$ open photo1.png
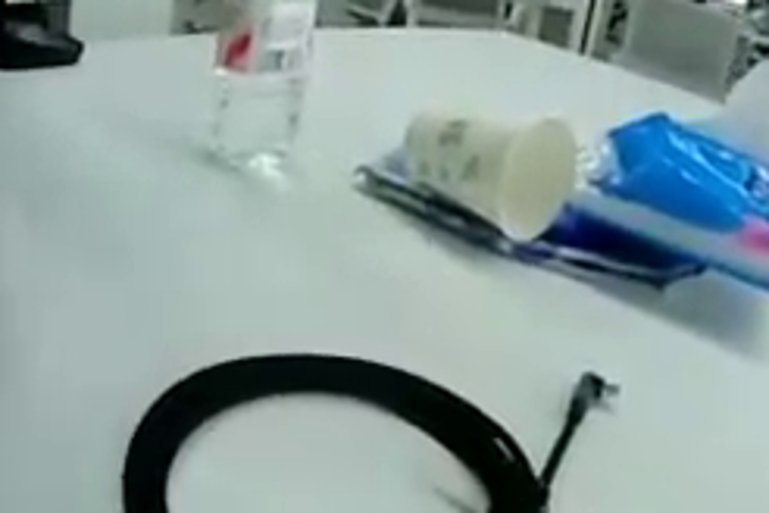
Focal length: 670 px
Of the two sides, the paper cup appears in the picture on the right.
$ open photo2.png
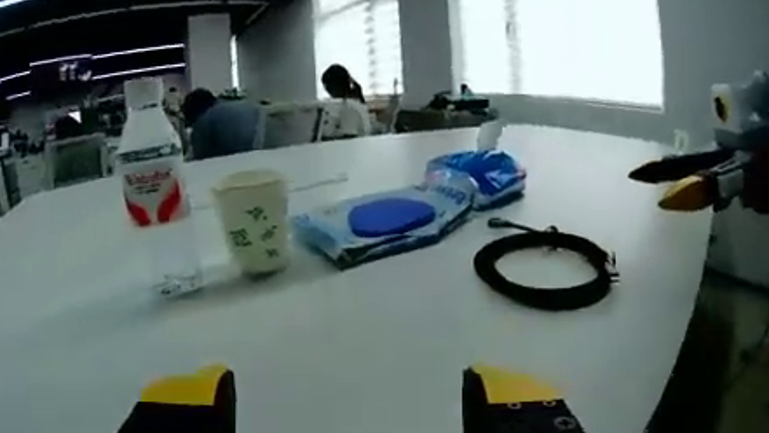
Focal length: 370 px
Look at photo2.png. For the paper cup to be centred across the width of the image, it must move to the right.
